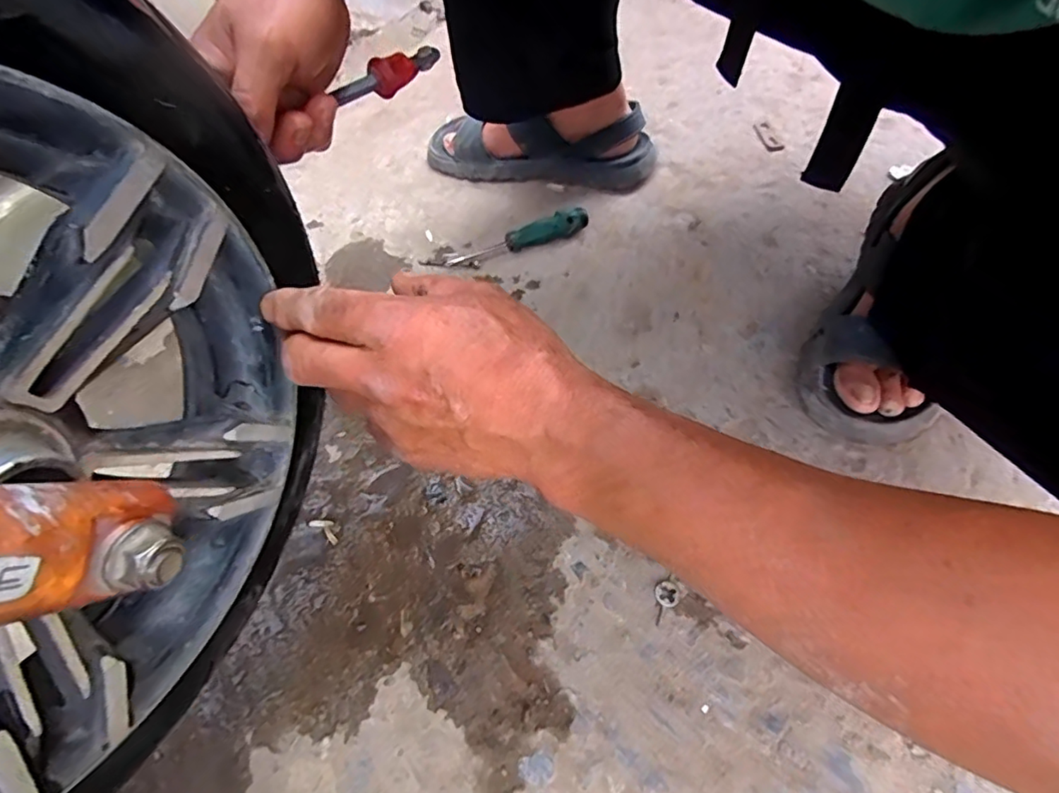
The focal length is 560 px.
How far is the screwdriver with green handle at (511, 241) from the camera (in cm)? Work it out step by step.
Edge pixels: (428, 265), (587, 212)
True size: about 18.8 cm
Apparent size = sqrt((587 - 428)^2 + (265 - 212)^2) = 168 px
Depth = focal length * true size / apparent size = 560 * 18.8 / 168 = 62.7 cm
